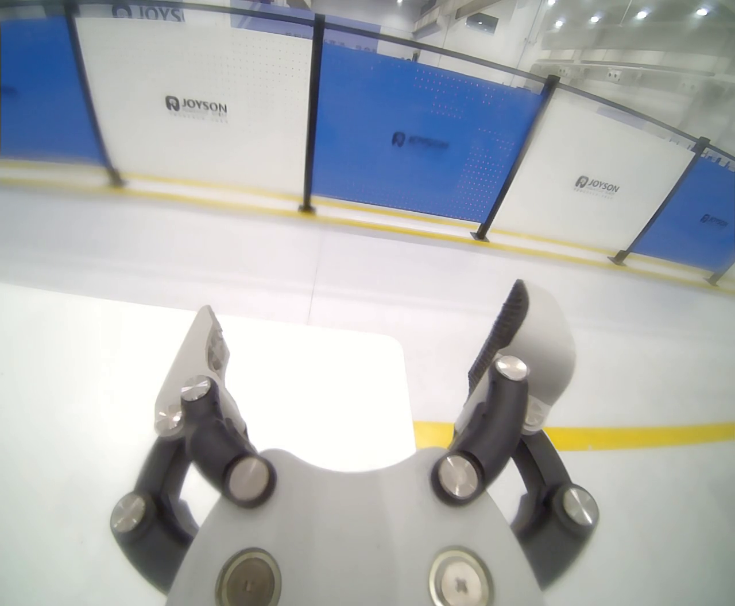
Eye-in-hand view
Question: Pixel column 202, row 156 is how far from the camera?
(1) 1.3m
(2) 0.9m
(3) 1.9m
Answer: 3

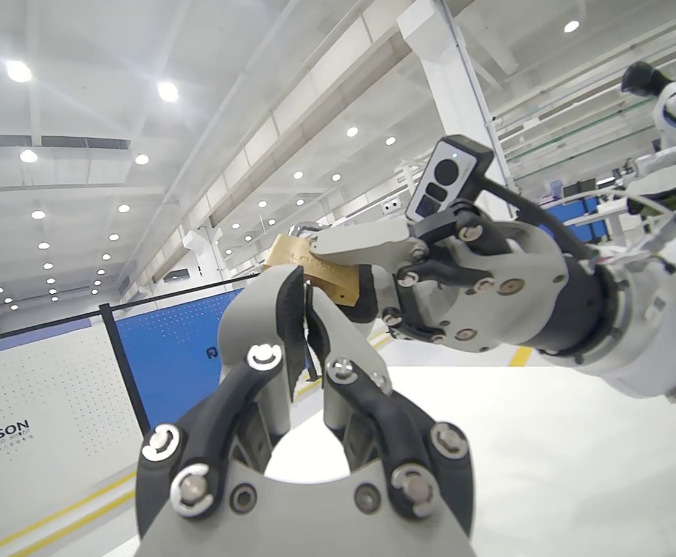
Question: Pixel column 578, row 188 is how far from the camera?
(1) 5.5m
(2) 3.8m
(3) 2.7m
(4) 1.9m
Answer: 2

